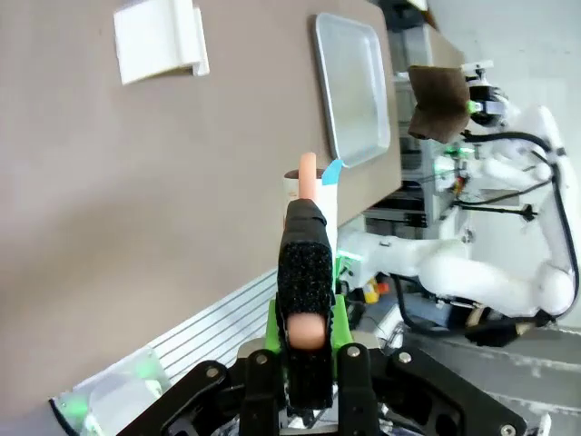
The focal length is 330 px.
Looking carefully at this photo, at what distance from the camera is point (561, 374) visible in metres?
2.57

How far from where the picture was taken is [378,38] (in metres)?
0.81

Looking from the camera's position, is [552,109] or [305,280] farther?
[552,109]

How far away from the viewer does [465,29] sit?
117.95 inches

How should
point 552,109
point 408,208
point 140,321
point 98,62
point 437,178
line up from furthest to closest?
point 552,109
point 408,208
point 437,178
point 140,321
point 98,62

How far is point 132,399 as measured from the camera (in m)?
0.49

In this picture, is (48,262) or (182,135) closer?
(48,262)

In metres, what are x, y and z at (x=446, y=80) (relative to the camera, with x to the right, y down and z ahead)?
(0.279, -0.289, 0.523)

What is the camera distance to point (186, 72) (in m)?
0.42

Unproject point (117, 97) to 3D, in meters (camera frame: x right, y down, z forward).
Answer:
(-0.227, -0.174, 0.348)

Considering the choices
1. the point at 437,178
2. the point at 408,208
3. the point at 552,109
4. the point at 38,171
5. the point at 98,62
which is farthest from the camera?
the point at 552,109

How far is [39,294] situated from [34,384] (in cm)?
12.5

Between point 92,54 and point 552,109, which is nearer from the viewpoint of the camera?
point 92,54

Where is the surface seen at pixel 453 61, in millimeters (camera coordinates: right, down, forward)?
(1214, -1347, 2100)

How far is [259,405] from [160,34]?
0.41m

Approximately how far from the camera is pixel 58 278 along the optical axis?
32.2 cm

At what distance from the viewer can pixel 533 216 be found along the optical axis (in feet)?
6.71

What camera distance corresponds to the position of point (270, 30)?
533 millimetres

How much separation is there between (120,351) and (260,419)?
1.348 ft

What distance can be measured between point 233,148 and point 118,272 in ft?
0.86

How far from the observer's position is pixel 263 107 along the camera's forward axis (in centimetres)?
54.9

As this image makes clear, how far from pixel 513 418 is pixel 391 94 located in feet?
3.37

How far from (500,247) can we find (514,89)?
1.94 m
